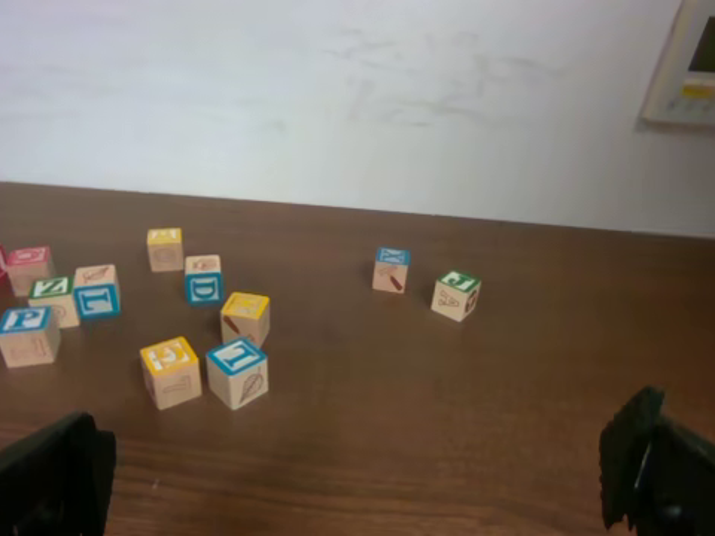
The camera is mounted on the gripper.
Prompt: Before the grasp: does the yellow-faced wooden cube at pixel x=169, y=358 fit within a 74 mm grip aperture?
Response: Yep.

